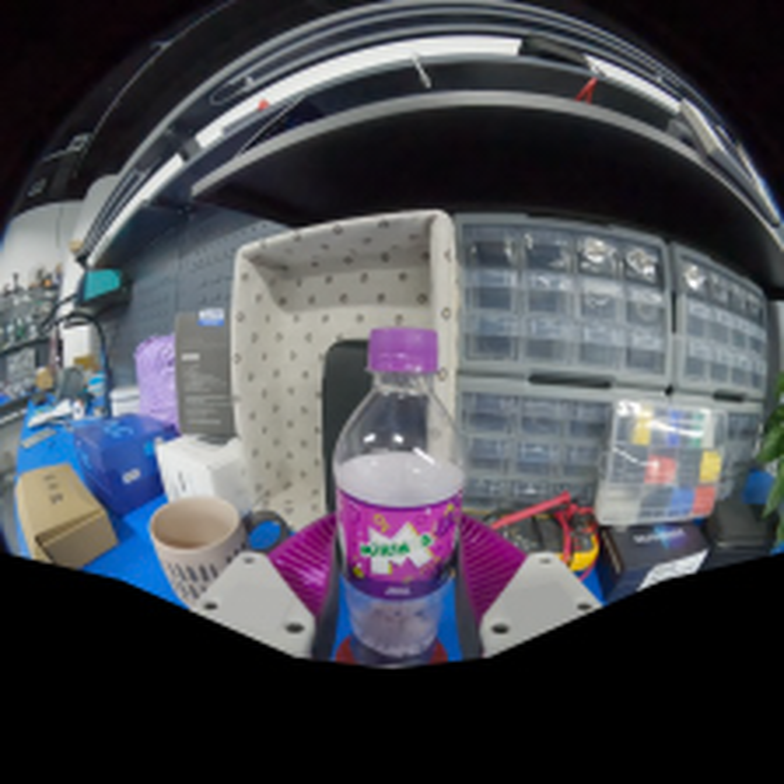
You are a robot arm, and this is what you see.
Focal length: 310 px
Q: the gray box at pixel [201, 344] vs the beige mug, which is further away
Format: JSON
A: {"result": "gray box"}
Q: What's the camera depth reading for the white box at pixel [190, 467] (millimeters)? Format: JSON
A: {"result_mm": 313}
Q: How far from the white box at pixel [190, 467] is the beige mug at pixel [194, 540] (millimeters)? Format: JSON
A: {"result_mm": 109}
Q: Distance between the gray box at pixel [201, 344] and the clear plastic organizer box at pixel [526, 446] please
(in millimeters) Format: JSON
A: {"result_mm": 459}
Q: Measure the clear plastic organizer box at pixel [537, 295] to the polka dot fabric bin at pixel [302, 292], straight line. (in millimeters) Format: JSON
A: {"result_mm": 281}
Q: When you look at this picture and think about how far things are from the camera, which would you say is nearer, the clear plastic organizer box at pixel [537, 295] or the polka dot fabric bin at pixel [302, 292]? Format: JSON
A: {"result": "clear plastic organizer box"}
